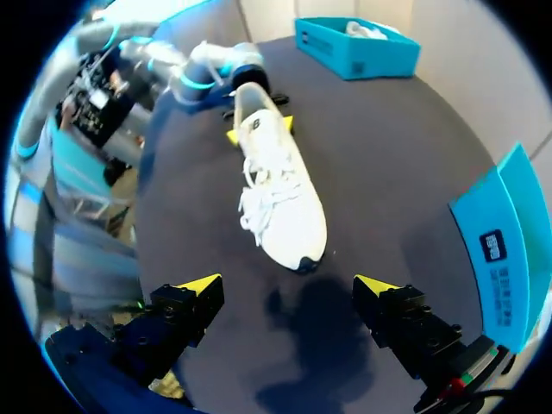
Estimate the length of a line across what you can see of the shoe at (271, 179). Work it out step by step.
True span ≈ 8.5 cm
Edge pixels: (243, 191), (305, 165)
Apparent span = sqrt((305 - 243)^2 + (191 - 165)^2) = 67 px
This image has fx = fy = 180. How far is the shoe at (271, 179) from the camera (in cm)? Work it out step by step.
Distance = focal length * true span / apparent span = 180 * 8.5 / 67 = 22.8 cm
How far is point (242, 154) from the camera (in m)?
0.337
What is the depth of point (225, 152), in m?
0.347
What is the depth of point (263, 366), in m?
0.208
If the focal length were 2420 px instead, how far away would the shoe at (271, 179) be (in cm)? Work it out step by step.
Distance = focal length * true span / apparent span = 2420 * 8.5 / 67 = 307.0 cm
